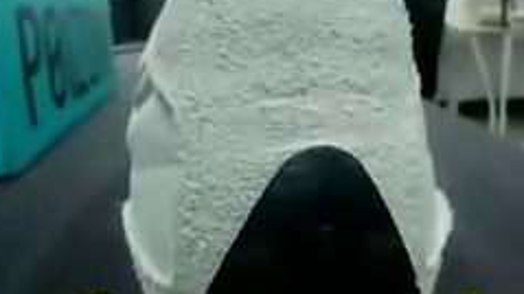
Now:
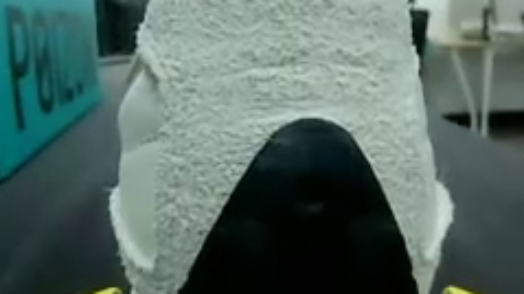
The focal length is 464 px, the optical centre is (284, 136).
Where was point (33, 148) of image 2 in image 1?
[47, 142]
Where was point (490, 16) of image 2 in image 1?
[508, 2]
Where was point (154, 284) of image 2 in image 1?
moved
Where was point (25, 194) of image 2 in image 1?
[36, 189]
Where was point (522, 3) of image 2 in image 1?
out of view
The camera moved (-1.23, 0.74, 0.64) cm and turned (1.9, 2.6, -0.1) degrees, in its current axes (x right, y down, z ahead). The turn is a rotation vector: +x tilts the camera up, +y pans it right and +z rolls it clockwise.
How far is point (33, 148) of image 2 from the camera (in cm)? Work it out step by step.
In image 1: (47, 142)
Lens distortion: too large to triangulate
Depth: about 36.1 cm
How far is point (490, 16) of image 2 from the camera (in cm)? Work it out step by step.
In image 1: (508, 2)
Lens distortion: too large to triangulate
Depth: about 313.1 cm
